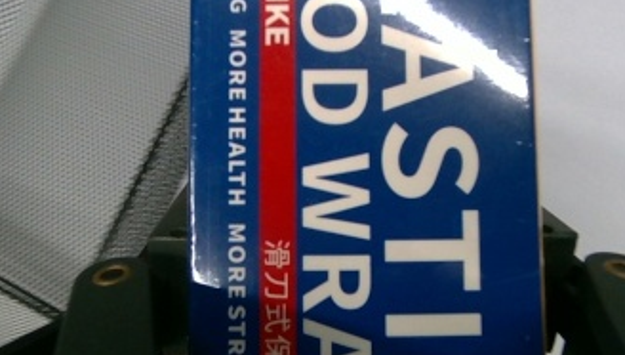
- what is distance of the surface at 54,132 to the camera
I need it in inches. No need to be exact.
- ~11 inches
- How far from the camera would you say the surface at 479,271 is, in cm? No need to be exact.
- ~6 centimetres
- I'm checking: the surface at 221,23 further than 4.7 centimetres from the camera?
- Yes
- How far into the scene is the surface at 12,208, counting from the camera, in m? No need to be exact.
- ~0.26 metres
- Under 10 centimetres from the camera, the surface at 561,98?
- No
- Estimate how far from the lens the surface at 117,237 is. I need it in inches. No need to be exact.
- ~10 inches
